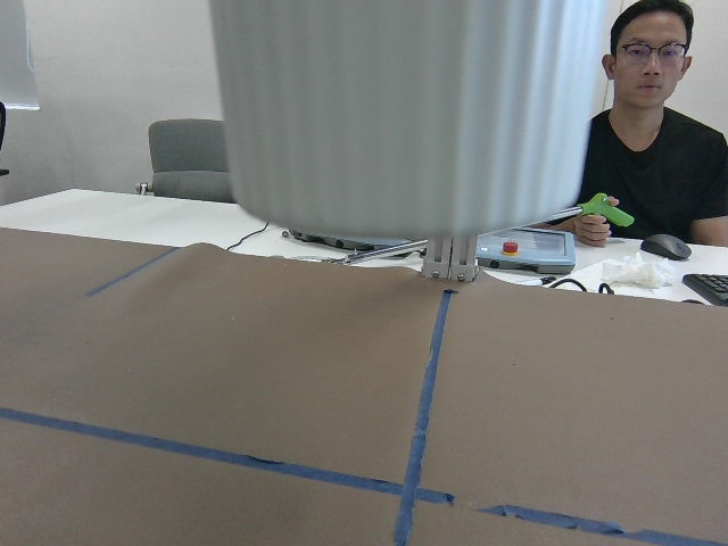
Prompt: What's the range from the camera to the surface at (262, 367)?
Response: 46.4 centimeters.

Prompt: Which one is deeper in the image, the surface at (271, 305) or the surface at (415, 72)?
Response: The surface at (271, 305).

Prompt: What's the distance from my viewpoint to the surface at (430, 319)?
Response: 57.4 centimeters.

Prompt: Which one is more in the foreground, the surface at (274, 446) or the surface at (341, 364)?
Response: The surface at (274, 446).

